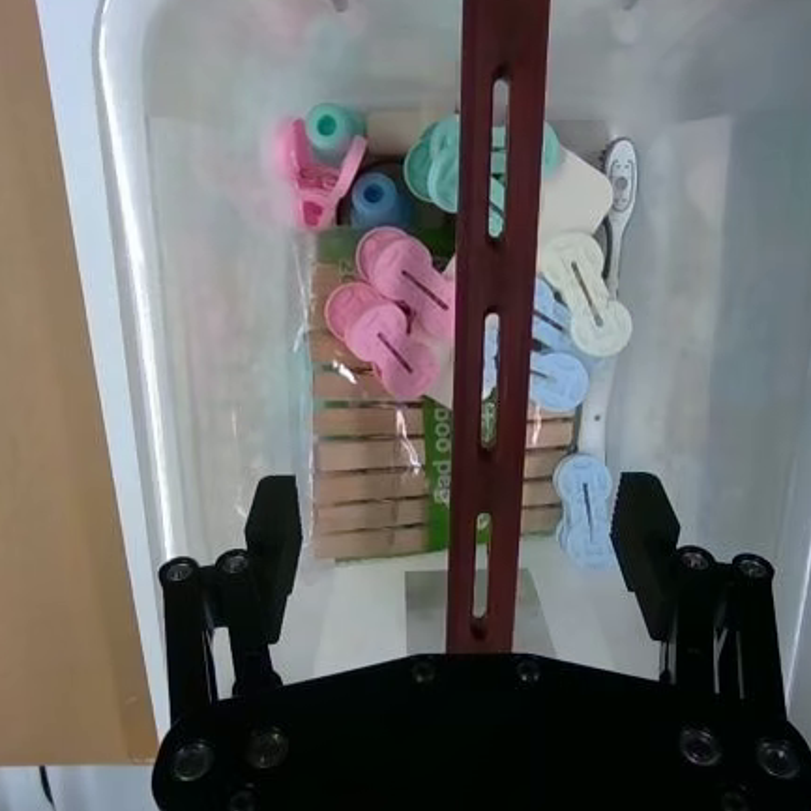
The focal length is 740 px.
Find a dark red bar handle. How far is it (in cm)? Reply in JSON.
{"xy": [504, 42], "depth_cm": 16.3}
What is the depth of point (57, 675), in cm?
46.3
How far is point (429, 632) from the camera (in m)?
0.330
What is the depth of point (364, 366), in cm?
33.2
